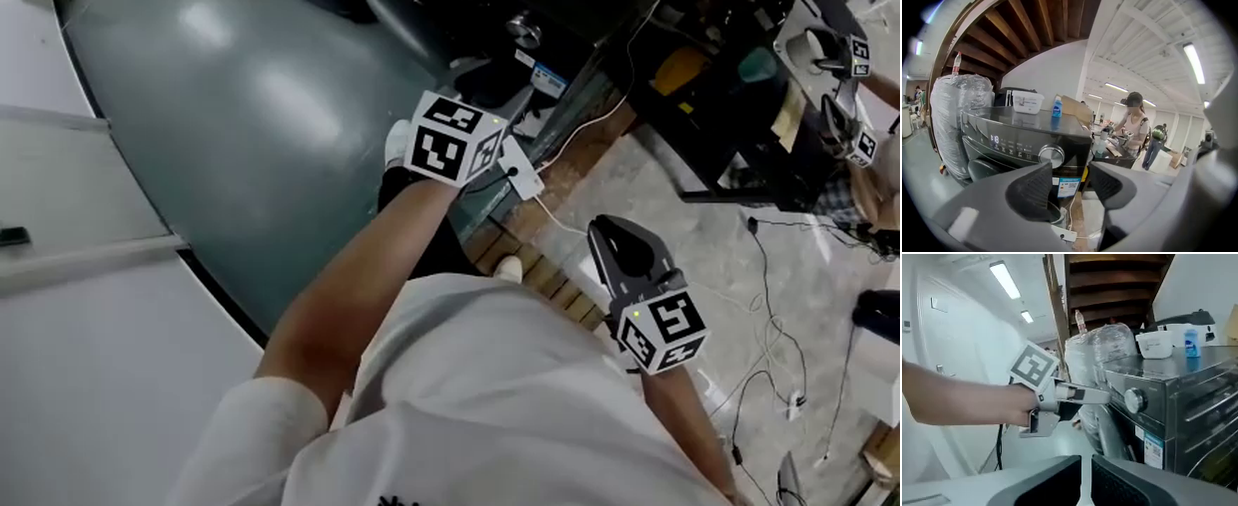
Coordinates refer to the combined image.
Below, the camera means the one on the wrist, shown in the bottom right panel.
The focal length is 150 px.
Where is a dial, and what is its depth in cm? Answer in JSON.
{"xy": [1136, 400], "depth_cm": 35.5}
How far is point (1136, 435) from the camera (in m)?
0.41
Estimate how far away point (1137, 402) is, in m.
0.35
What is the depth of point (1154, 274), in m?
1.55
